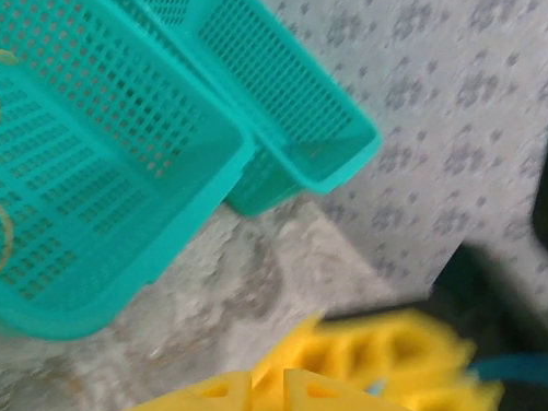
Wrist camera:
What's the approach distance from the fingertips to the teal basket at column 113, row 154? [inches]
12.8 in.

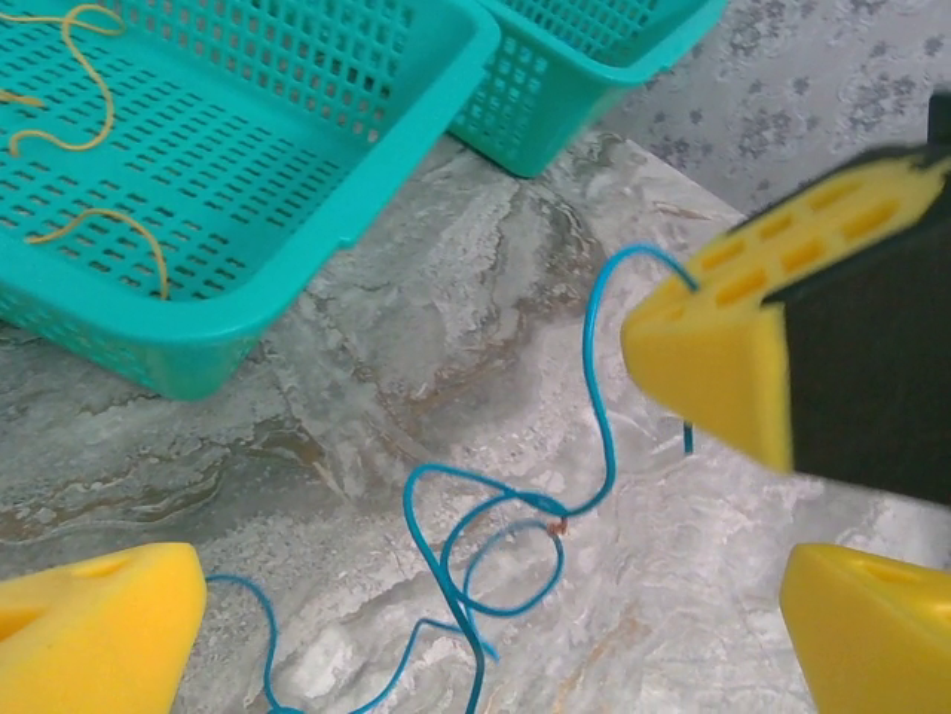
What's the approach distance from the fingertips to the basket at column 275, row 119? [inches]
12.3 in.

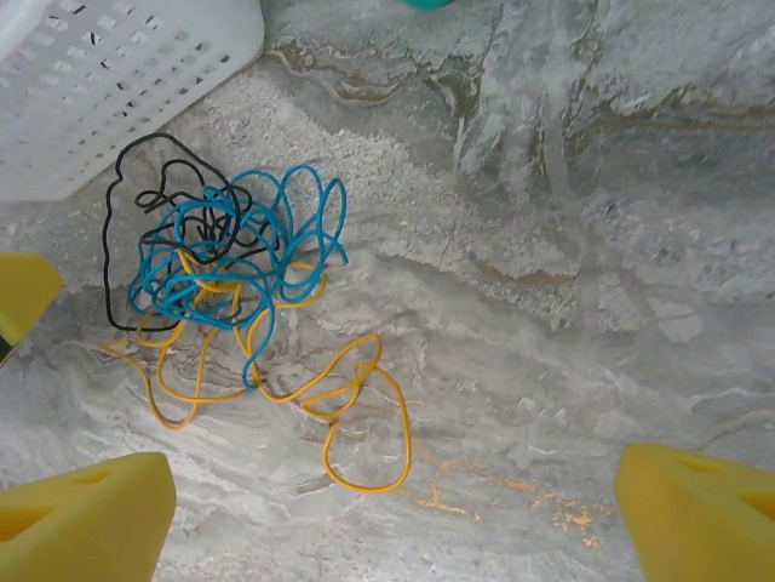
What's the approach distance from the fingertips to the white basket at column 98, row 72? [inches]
6.4 in.

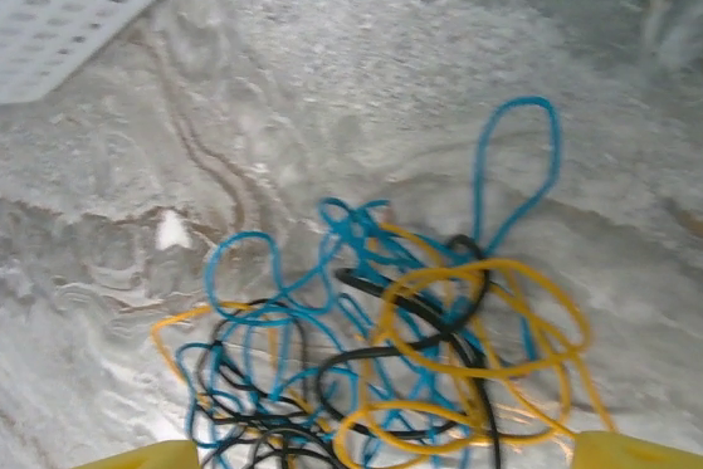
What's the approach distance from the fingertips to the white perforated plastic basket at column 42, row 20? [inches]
5.4 in.

